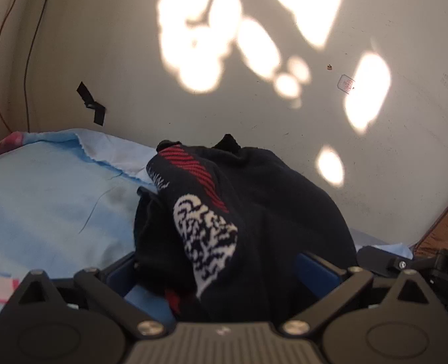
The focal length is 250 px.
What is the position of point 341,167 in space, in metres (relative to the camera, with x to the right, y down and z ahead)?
(0.186, -0.025, 0.365)

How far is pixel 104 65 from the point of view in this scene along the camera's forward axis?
1.025ft

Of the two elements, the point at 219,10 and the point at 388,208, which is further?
the point at 388,208

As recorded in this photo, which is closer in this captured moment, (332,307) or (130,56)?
(332,307)

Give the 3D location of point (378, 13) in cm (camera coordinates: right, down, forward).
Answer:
(23.2, -25.9, 25.5)

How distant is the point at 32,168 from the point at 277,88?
0.325 meters

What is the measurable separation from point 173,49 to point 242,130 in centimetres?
15.3

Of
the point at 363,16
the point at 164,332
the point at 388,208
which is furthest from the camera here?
the point at 388,208

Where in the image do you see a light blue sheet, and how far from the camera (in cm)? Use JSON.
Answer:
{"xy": [35, 201], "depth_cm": 17.7}

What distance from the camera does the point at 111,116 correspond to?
347 mm

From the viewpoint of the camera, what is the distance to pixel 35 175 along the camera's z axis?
0.208m

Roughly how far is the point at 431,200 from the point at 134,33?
0.607 meters

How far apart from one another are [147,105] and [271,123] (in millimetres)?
182

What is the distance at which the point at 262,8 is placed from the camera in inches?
10.80

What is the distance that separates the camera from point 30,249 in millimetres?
138

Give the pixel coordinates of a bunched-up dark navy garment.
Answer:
(250,208)

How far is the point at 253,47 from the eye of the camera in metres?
0.300

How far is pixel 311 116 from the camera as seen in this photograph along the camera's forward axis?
33.7cm

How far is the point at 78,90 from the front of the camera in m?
0.327
